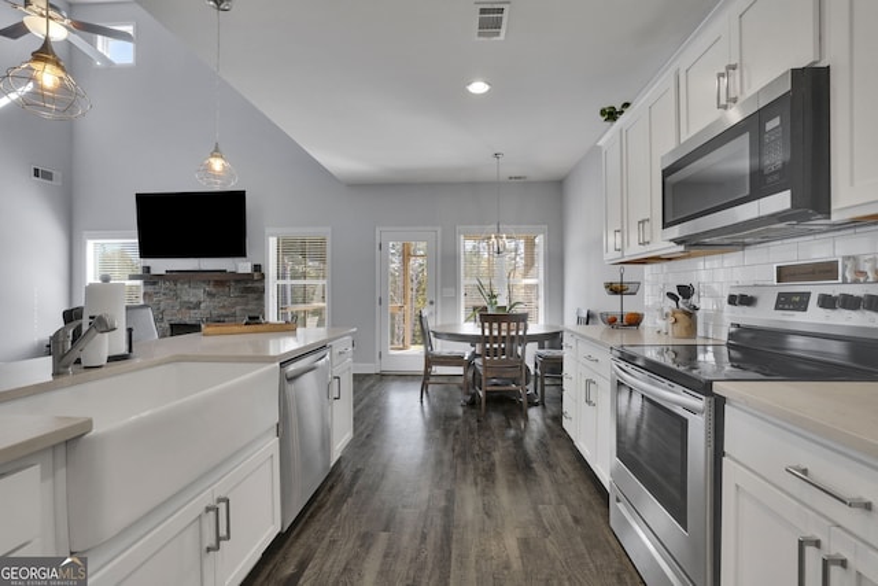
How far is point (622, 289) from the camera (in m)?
3.07
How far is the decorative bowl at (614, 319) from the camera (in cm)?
294.9
